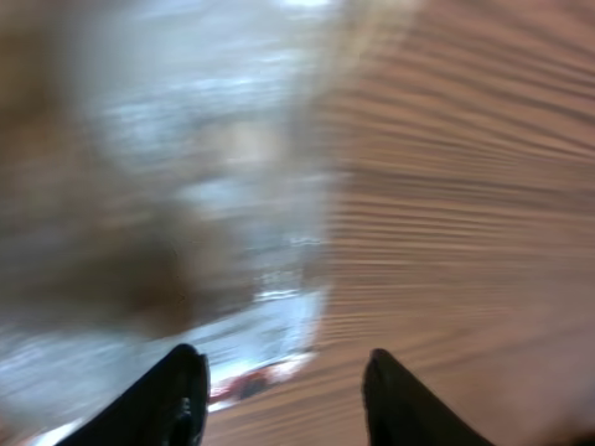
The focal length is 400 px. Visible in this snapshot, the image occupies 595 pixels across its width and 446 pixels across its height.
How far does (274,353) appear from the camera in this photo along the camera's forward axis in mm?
181

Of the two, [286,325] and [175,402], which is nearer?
[175,402]

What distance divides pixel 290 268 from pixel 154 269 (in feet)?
0.17

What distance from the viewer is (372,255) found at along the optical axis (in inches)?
6.70

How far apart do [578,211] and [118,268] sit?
21.9 centimetres

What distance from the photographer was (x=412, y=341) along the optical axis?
218mm

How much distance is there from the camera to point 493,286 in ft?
0.72

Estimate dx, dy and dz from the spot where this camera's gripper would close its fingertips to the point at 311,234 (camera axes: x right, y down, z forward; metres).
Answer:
(0.010, -0.030, 0.057)

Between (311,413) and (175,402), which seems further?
(311,413)

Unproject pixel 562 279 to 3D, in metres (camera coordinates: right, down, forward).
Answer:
(0.156, 0.033, 0.243)

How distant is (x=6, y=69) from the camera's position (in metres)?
0.09

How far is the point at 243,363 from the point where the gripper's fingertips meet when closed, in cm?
8.8

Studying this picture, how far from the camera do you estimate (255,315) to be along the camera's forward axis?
0.16 metres

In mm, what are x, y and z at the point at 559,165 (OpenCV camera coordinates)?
(118, -26, 185)

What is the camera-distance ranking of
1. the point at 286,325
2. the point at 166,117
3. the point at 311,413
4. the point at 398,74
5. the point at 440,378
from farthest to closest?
1. the point at 440,378
2. the point at 311,413
3. the point at 286,325
4. the point at 398,74
5. the point at 166,117

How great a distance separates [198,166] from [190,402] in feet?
0.22

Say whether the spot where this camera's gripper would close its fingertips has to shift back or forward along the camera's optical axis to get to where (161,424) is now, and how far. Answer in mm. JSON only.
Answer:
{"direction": "back", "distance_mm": 30}

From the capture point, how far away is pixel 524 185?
183mm

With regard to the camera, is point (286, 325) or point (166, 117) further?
point (286, 325)

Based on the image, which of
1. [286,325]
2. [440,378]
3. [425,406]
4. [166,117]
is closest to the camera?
[425,406]

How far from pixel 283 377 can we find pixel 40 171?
0.14 metres

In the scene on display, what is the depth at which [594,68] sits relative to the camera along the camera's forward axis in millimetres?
160

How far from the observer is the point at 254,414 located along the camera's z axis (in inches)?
7.93

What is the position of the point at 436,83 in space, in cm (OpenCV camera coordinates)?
(4.6, -4.7, 13.6)

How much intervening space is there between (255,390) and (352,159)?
0.12m

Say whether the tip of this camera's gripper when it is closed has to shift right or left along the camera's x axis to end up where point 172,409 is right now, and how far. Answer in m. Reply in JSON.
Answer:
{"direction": "left", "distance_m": 0.017}

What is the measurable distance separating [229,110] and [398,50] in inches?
2.18
